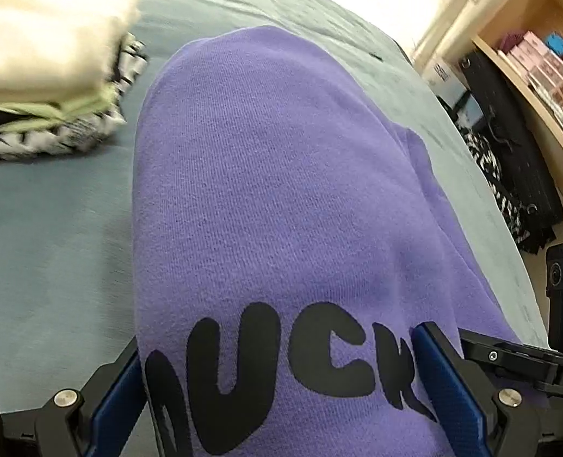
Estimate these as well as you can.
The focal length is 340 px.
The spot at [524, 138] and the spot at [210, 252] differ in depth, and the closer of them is the spot at [210, 252].
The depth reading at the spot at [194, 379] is 7.8 cm.
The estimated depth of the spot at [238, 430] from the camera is 7.0 cm.
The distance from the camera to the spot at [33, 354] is 17.4 cm.
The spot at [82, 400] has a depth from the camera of 6.6 cm.
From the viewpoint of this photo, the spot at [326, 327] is 8.5 cm away.
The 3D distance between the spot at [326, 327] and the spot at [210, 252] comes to 3.7 cm.
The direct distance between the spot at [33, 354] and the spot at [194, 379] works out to 18.4 cm.
